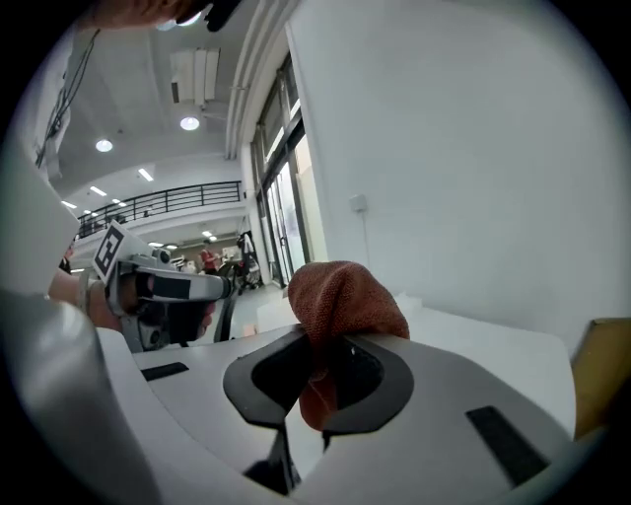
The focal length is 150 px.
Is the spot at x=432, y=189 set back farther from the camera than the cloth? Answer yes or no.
yes

